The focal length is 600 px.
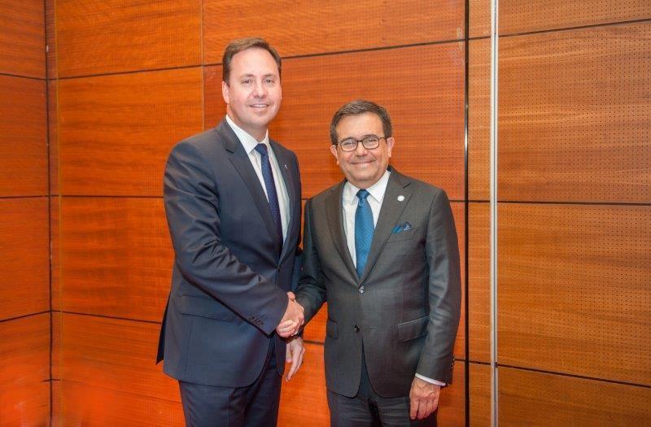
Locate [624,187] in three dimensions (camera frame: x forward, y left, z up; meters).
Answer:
(2.46, -1.22, 0.11)

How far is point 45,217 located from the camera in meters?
3.84

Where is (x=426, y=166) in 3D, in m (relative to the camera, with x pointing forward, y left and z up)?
(2.90, -0.49, 0.23)

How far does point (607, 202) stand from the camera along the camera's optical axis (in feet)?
8.18

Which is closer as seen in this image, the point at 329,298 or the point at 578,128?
the point at 329,298

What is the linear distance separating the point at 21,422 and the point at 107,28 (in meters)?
2.50

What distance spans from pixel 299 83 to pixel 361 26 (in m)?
0.43

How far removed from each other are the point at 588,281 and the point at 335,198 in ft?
3.94

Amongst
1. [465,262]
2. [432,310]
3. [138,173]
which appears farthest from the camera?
[138,173]

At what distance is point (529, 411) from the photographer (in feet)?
8.77

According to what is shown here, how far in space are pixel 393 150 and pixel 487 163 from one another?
1.49 feet

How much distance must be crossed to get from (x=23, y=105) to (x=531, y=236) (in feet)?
10.00

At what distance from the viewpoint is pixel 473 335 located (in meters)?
2.85

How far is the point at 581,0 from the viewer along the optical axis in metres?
2.49

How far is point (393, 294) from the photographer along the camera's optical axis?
6.40 ft

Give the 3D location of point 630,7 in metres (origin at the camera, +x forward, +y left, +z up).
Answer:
(2.40, -1.22, 0.82)

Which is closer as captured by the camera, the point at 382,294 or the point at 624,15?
the point at 382,294

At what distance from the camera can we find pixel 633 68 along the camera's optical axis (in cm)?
237

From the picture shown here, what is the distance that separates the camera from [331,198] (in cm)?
213

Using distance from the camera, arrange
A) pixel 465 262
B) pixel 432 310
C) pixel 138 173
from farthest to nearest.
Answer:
1. pixel 138 173
2. pixel 465 262
3. pixel 432 310

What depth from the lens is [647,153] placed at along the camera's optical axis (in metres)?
2.38

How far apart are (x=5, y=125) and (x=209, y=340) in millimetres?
2352

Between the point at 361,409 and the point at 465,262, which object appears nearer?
the point at 361,409
